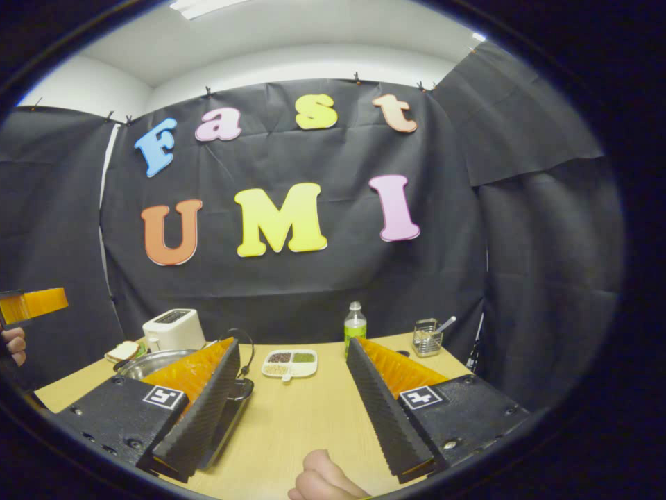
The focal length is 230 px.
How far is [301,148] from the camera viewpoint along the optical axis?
871 millimetres

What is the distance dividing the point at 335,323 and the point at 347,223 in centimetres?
46.1

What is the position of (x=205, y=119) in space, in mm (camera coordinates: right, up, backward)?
(-562, 725, -764)

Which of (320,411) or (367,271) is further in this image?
(367,271)

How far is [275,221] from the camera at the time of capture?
2.835ft

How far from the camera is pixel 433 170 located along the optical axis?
34.50 inches

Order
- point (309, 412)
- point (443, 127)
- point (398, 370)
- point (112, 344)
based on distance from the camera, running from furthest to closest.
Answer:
point (443, 127) → point (112, 344) → point (309, 412) → point (398, 370)

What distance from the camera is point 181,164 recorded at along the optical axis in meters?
0.760

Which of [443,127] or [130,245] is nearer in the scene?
[130,245]

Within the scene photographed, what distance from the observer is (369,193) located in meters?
0.882

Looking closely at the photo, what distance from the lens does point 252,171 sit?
851 millimetres

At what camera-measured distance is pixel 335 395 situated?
43.6cm

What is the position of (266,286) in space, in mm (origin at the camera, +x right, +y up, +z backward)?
(-261, -164, -847)

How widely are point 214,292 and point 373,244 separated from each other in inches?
26.86

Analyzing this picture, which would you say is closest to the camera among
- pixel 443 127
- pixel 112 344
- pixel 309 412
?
pixel 309 412

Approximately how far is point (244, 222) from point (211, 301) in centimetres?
40.1

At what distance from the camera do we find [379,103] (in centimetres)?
87.7

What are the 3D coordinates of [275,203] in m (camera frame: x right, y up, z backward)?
(-0.228, 0.213, -0.864)

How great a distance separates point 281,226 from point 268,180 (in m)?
0.229

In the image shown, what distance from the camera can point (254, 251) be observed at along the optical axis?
2.777 feet

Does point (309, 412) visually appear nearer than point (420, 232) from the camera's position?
Yes

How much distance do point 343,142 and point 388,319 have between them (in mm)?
875

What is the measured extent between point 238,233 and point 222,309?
1.202 ft
